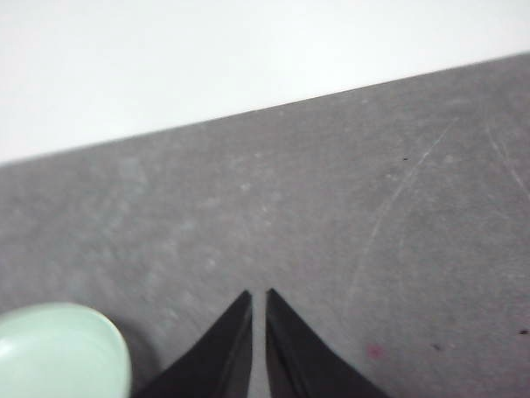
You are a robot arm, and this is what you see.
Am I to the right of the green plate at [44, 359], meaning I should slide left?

yes

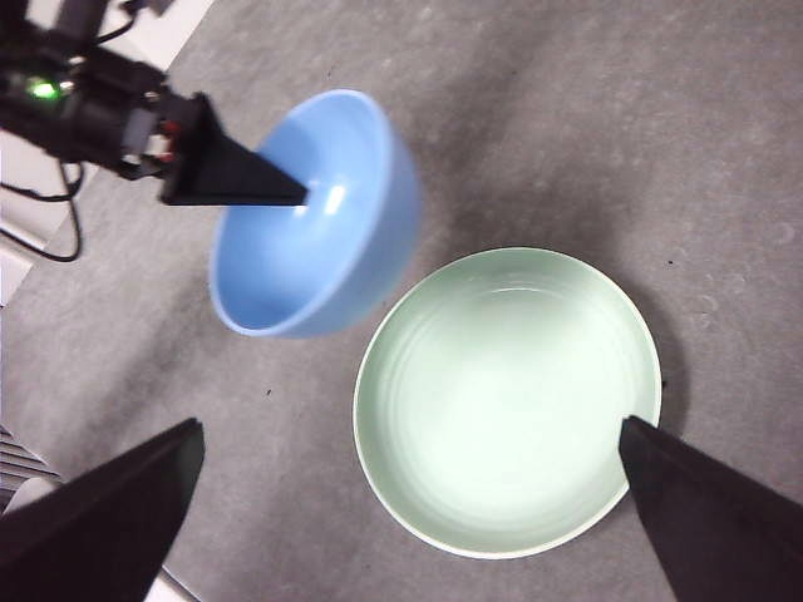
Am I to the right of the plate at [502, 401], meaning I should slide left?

no

